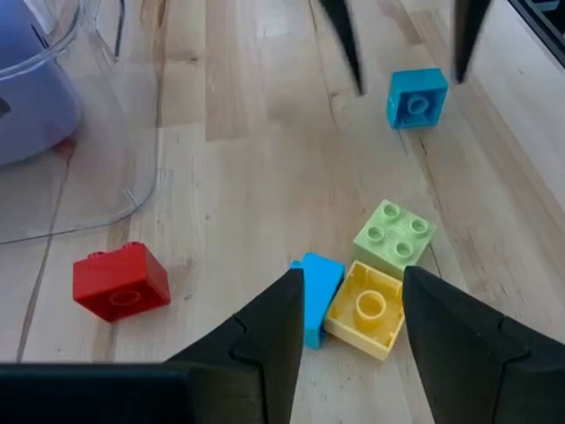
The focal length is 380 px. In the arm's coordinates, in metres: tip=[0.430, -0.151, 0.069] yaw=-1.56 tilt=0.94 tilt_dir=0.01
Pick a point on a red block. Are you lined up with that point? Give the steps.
Red block: at (119, 280)
Where the gripper would land if it went straight down: (344, 347)
Offset right in the picture: about -0.100 m
Offset up in the picture: about 0.024 m
Picture right, in the arm's axes = (cos(yaw), sin(yaw)) = (cos(-1.56), sin(-1.56)) = (0.011, -1.000)
Picture up, in the arm's axes = (-sin(yaw), cos(yaw)) = (1.000, 0.011)
Move = offset right * picture right + offset up * picture up = -0.100 * (0.011, -1.000) + 0.024 * (1.000, 0.011) = (0.023, 0.100) m
Goal = tip + move = (0.430, -0.151) + (0.023, 0.100) = (0.453, -0.051) m
Distance to move = sqrt(0.023^2 + 0.100^2) = 0.103 m
Lined up (within 0.02 m)? 0.103 >= 0.02, so no
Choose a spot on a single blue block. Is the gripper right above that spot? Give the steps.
Single blue block: at (417, 97)
Where the gripper would land if it went straight down: (344, 347)
Offset right in the picture: about 0.050 m
Offset up in the picture: about 0.150 m
Picture right, in the arm's axes = (cos(yaw), sin(yaw)) = (cos(-1.56), sin(-1.56)) = (0.011, -1.000)
Picture up, in the arm's axes = (-sin(yaw), cos(yaw)) = (1.000, 0.011)
Move = offset right * picture right + offset up * picture up = 0.050 * (0.011, -1.000) + 0.150 * (1.000, 0.011) = (0.151, -0.048) m
Goal = tip + move = (0.430, -0.151) + (0.151, -0.048) = (0.581, -0.199) m
Distance to move = sqrt(0.151^2 + (-0.048)^2) = 0.158 m
Lined up (within 0.02 m)? 0.158 >= 0.02, so no
